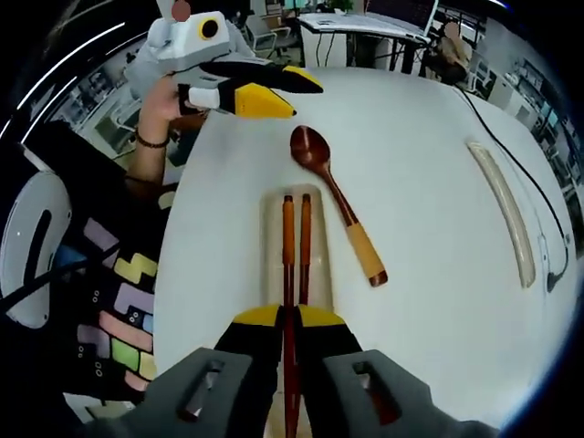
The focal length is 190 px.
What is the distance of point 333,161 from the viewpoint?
0.642 ft

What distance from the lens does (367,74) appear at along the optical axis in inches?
11.75

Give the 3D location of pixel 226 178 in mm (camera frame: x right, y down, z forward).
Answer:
(-70, -45, 205)

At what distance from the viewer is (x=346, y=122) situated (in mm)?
224

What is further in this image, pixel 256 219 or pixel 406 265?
pixel 256 219

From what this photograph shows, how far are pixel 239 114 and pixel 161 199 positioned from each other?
30.3 cm

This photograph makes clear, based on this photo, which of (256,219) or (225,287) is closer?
(225,287)

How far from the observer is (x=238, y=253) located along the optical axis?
0.164 metres

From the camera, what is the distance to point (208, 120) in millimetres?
273

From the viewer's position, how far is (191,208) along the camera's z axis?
0.194 meters

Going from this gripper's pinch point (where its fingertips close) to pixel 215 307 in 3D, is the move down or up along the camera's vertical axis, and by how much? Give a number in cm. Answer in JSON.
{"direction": "down", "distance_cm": 2.1}

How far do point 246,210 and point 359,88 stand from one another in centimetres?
28.7

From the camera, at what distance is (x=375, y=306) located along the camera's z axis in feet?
0.424

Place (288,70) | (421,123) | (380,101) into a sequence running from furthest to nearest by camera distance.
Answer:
(380,101) > (421,123) > (288,70)

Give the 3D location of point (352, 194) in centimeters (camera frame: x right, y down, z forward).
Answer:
(6.0, -2.3, 17.5)

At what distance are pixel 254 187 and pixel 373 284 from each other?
0.144 m

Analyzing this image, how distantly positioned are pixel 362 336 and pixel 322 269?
64 millimetres

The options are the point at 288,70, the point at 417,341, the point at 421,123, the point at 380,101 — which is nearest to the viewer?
the point at 417,341

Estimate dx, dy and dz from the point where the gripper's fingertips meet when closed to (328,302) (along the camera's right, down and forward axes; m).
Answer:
(0.019, 0.008, 0.007)

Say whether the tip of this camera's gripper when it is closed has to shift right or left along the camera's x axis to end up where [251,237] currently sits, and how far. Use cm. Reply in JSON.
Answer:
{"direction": "left", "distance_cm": 4.5}

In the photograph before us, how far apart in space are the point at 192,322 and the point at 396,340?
175 millimetres

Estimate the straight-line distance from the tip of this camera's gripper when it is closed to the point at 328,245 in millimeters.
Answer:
49

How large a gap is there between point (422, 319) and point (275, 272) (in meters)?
0.134

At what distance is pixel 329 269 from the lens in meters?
0.148

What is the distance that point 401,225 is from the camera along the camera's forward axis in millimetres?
155

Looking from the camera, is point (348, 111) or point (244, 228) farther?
point (348, 111)

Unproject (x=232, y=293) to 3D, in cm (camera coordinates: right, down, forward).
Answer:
(-4.8, 6.3, 14.9)
